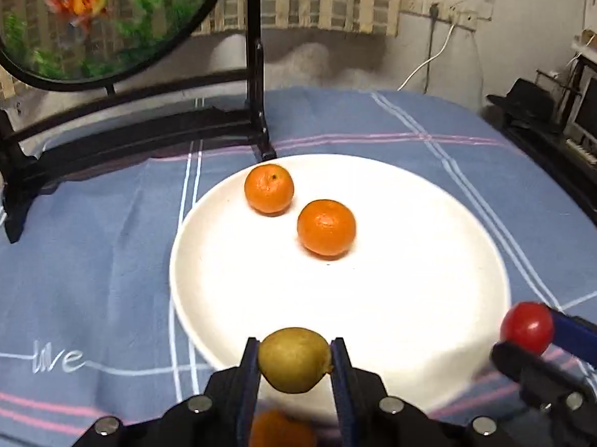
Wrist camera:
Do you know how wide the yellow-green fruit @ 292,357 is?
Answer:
approximately 2.6 centimeters
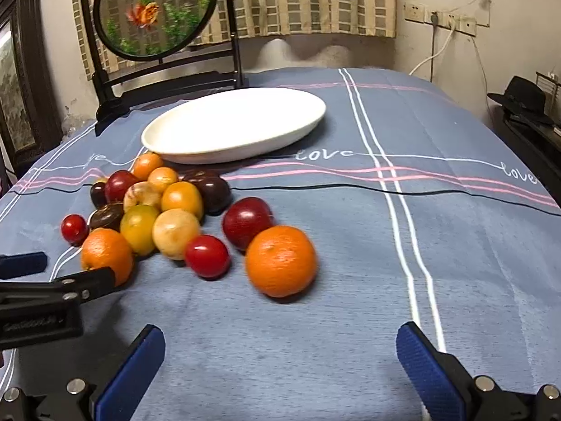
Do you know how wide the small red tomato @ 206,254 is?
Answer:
approximately 3.2 centimeters
